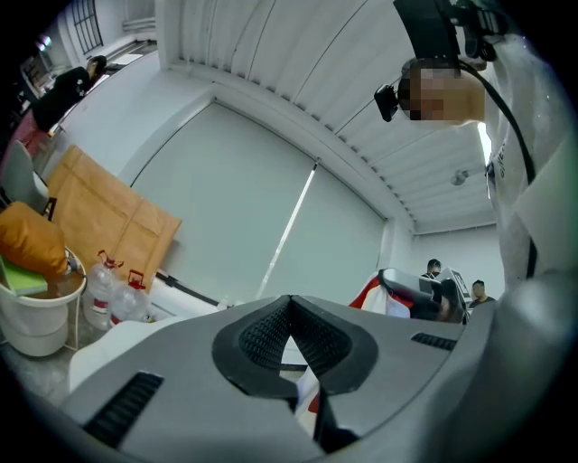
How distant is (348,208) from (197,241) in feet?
6.980

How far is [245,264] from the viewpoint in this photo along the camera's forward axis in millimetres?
1368

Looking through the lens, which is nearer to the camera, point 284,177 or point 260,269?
point 260,269

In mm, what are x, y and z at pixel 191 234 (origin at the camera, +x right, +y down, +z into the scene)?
(-977, 55, 1186)

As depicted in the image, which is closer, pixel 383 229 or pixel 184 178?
pixel 184 178

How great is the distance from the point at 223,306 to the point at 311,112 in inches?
103.62

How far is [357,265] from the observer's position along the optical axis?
2.019 m

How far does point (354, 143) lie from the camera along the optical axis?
1.797 metres

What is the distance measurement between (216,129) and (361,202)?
8.361 feet

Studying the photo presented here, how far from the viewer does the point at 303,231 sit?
170.5cm

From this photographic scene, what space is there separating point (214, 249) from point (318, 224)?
1.296m

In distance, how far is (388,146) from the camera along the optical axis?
5.145 ft

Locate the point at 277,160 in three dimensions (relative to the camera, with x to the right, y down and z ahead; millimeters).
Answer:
(-153, -917, 1700)

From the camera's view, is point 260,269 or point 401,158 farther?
point 401,158

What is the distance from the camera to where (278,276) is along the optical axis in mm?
1496

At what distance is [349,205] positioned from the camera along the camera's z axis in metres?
2.120

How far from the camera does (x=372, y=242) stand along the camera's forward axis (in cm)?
226.0

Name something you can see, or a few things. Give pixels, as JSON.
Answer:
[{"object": "cloth", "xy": [307, 391]}]
